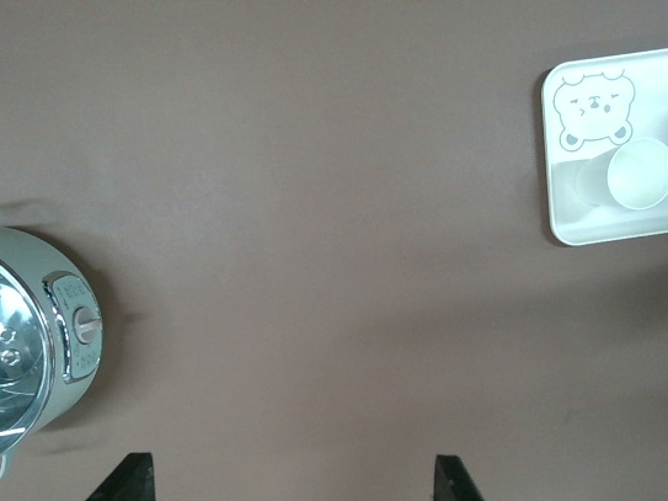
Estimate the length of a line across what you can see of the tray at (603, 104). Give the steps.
True size ≈ 22.1 cm
Opposite edges: (626, 54), (637, 235)
Size in the image = sqrt((637 - 626)^2 + (235 - 54)^2) = 181 px
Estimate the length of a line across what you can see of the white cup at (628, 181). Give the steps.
True size ≈ 7.3 cm
Opposite edges: (614, 148), (640, 208)
Size in the image = sqrt((640 - 614)^2 + (208 - 148)^2) = 65 px
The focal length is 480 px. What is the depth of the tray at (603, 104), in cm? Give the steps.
Distance = focal length * true size / size in the image = 480 * 22.1 / 181 = 58.6 cm
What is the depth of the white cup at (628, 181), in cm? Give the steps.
Distance = focal length * true size / size in the image = 480 * 7.3 / 65 = 53.9 cm
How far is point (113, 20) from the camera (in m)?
0.553
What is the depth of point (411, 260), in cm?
60.9
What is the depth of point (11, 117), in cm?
56.5
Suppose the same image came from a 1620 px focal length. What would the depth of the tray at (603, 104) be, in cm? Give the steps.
Distance = focal length * true size / size in the image = 1620 * 22.1 / 181 = 197.8 cm
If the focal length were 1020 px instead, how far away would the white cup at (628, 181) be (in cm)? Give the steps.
Distance = focal length * true size / size in the image = 1020 * 7.3 / 65 = 114.6 cm
